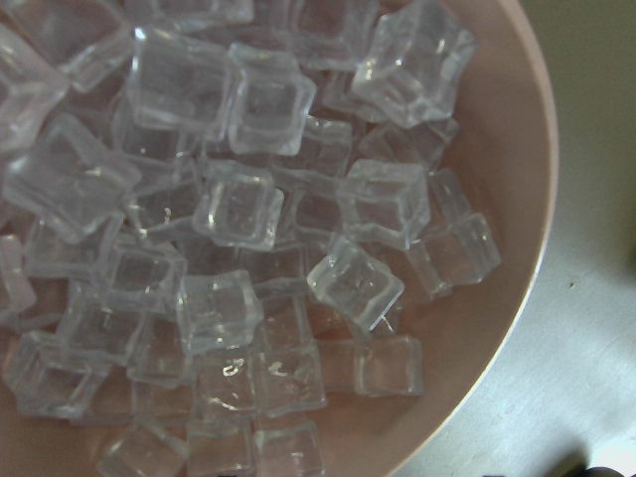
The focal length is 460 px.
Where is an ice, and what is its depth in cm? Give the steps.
Pixel: (420, 52)
Endpoints: (372, 42), (458, 82)
Size in pixels = √((458 − 372)² + (82 − 42)²) = 95 px
Physical size ≈ 2.6 cm
Depth = focal length × physical size / size in pixels = 460 × 2.6 / 95 = 12.6 cm
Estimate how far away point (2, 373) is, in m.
0.148
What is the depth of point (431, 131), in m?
0.154
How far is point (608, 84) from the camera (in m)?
0.275
